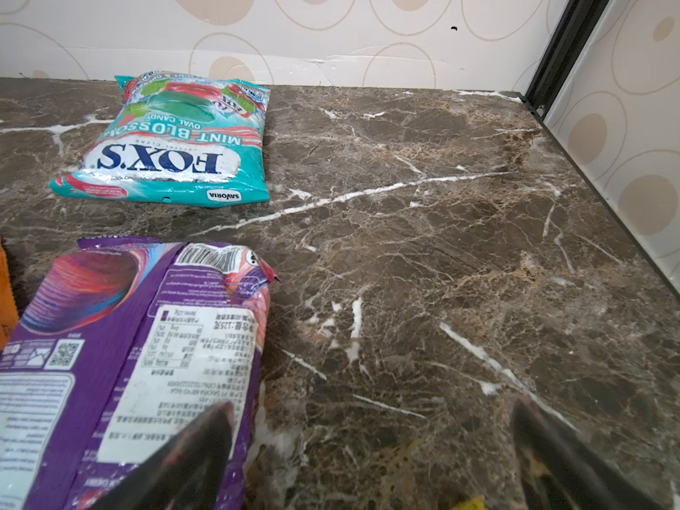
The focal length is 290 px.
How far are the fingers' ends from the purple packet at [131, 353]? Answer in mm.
About 111 millimetres straight-line.
